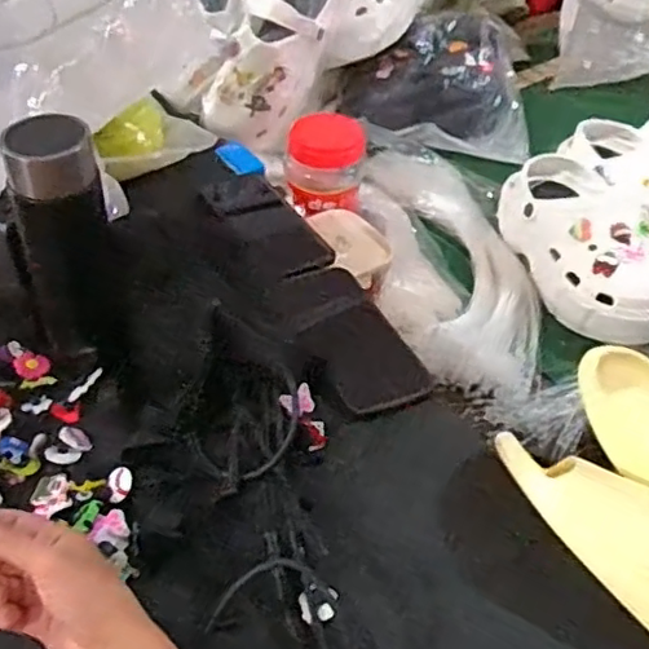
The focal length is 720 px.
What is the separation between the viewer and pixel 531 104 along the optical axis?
1210mm

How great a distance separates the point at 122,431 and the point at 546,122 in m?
0.932

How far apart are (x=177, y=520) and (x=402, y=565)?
0.509 feet

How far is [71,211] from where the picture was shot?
0.497 m

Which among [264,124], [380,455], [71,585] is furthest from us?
[264,124]

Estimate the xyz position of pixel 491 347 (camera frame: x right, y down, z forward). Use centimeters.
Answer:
(16.9, 2.5, 77.8)

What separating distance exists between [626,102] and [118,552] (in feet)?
3.437

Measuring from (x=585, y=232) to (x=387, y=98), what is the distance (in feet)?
1.248

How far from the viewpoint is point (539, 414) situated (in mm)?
713

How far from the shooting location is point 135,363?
54.6cm

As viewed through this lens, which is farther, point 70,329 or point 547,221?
point 547,221

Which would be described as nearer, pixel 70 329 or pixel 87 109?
pixel 70 329

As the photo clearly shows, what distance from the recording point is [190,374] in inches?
21.15

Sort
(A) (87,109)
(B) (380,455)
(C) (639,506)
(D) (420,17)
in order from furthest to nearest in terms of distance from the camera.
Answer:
1. (D) (420,17)
2. (A) (87,109)
3. (B) (380,455)
4. (C) (639,506)

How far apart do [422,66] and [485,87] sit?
9.3cm

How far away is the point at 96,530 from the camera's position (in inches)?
18.75

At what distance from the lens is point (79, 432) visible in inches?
21.16

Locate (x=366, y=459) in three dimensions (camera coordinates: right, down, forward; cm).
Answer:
(3.0, 10.1, 54.3)

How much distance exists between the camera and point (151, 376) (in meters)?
0.539

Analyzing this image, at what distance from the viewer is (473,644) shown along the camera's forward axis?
45.5 centimetres

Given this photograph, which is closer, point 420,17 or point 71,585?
point 71,585

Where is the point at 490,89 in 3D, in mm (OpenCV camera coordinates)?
(226, -326, 1068)

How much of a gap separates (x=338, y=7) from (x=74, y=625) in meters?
0.807
